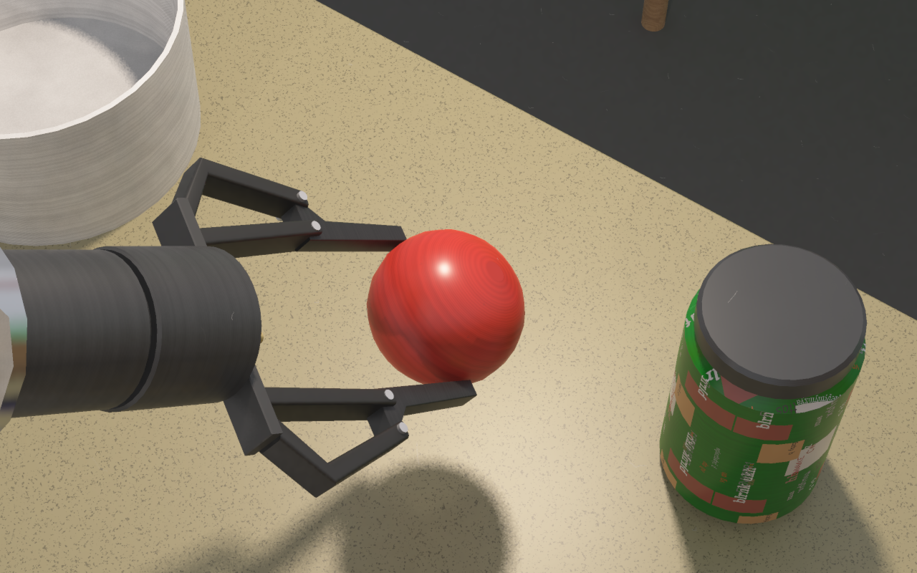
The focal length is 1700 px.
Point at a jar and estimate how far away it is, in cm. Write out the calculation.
Pixel: (761, 382)
Edge pixels: (677, 356), (844, 411)
Span in pixels = sqrt((844 - 677)^2 + (411 - 356)^2) = 176 px
Physical span: about 7.7 cm
Distance from the camera = focal length * physical span / span in pixels = 1700 * 7.7 / 176 = 74.4 cm
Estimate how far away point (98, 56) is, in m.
0.984
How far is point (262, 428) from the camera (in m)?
0.635
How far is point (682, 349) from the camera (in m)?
0.759
